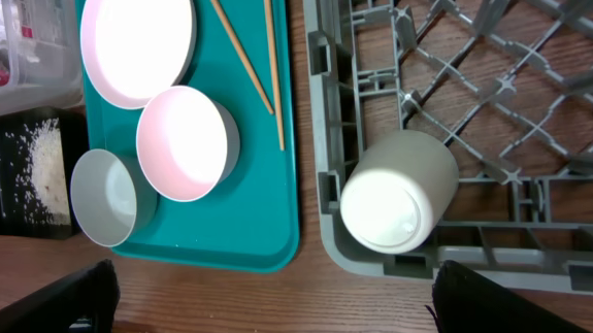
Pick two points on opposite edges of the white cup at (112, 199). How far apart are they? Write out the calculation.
Physical size ≈ 11.6 cm
Edges: (84, 153), (132, 232)
Size in the image = √((132 - 84)² + (232 - 153)²) = 92 px
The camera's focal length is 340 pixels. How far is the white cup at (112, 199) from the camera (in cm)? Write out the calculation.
Depth = focal length · physical size / size in the image = 340 · 11.6 / 92 = 42.9 cm
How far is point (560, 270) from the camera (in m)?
0.182
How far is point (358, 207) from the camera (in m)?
0.207
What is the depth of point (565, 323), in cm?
6.1
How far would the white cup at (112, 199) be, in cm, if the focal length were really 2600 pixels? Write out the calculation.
Depth = focal length · physical size / size in the image = 2600 · 11.6 / 92 = 327.8 cm
